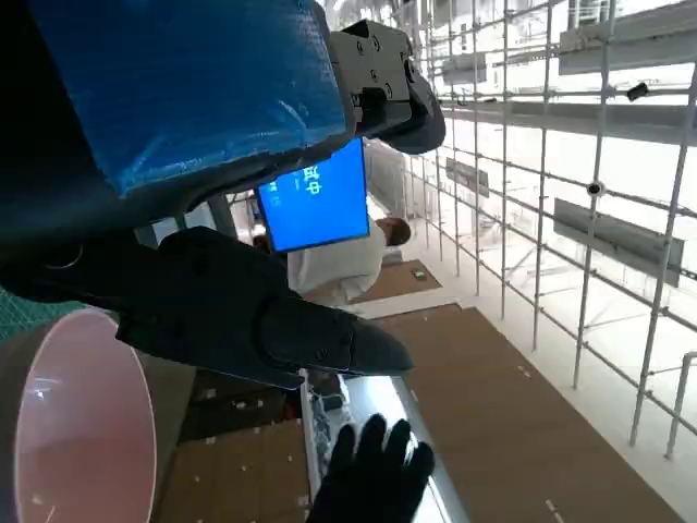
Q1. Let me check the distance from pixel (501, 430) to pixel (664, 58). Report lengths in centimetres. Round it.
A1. It's about 217 centimetres.

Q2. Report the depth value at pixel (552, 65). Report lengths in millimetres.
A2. The depth is 2901 millimetres.

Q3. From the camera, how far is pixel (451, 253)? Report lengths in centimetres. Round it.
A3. It's about 498 centimetres away.

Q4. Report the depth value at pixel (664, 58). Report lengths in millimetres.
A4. It's about 2082 millimetres away.

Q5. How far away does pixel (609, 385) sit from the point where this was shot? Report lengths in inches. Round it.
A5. Pixel (609, 385) sits about 113 inches away.

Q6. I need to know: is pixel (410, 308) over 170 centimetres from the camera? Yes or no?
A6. yes

